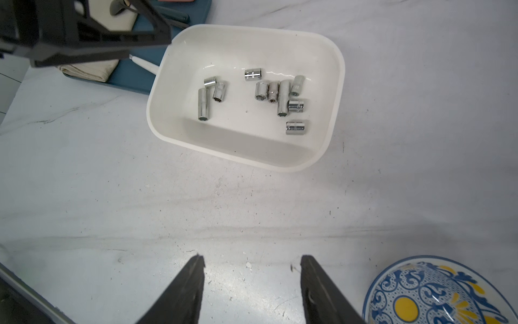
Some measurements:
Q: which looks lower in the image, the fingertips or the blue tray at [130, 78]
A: In the image, the fingertips appear lower than the blue tray at [130, 78].
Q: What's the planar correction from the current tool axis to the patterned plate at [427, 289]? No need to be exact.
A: It's 19 cm to the right and 11 cm down.
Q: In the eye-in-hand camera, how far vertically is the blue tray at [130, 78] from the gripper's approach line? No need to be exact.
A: Just 7 cm up.
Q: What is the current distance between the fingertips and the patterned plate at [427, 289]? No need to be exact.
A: Around 23 cm to the patterned plate at [427, 289].
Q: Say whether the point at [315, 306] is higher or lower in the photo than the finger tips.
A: The point at [315, 306] is lower in the photo.
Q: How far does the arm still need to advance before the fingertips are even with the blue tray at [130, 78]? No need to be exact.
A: 32 cm in the pointing direction.
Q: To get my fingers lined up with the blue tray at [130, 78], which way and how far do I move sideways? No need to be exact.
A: It's 24 cm to the left.
